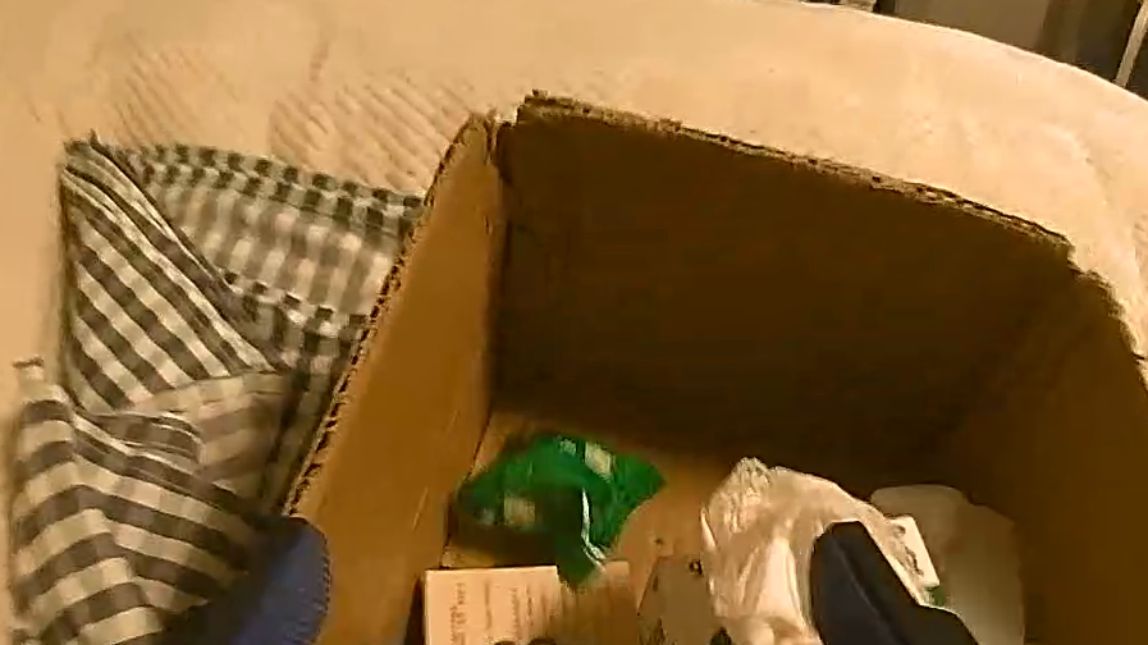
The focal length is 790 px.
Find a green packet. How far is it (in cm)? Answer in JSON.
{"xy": [559, 493], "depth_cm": 27.0}
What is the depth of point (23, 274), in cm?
33.7
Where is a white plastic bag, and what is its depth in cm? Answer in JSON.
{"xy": [777, 602], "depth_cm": 17.9}
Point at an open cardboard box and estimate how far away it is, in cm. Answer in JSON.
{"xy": [406, 397], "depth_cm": 21.0}
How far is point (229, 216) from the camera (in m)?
0.379
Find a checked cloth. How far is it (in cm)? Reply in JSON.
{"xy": [163, 346], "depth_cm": 32.5}
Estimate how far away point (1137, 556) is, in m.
0.177
